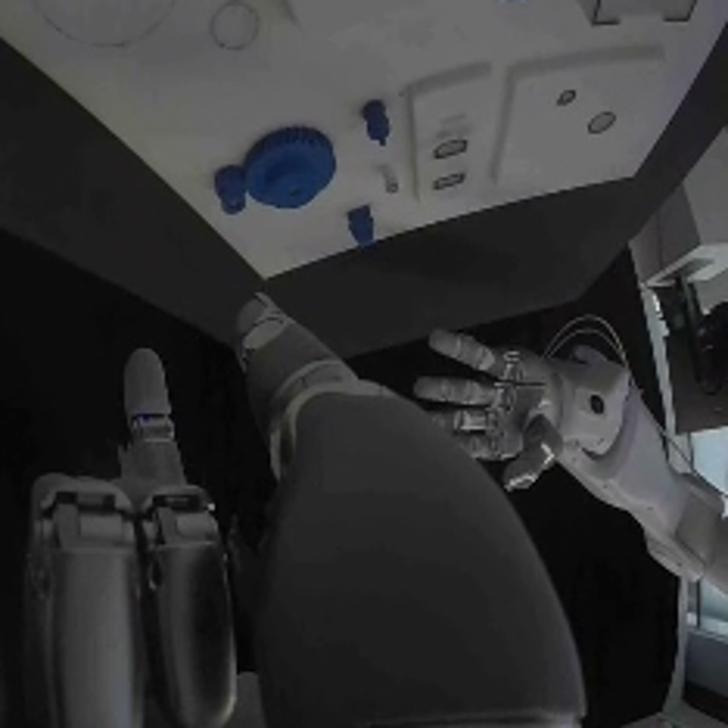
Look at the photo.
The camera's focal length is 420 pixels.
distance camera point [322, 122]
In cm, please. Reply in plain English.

The estimated depth of point [322, 122] from the camera is 24.5 centimeters.

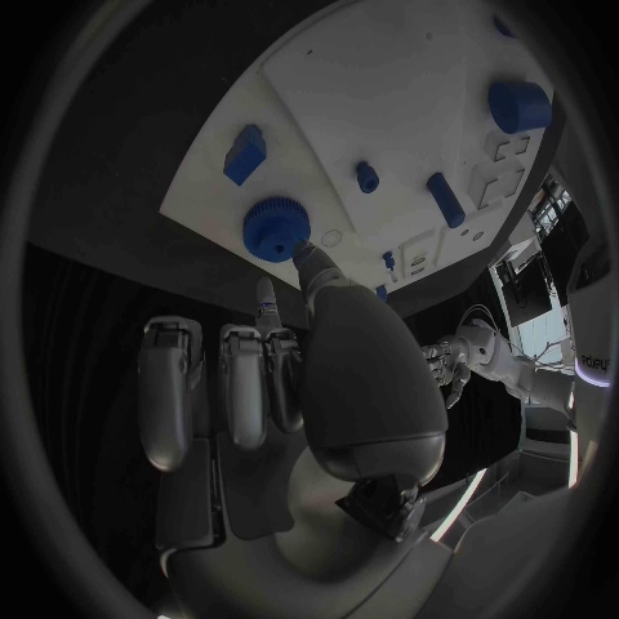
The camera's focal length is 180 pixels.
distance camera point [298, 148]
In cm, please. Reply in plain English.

The estimated depth of point [298, 148] from the camera is 9.2 centimeters.

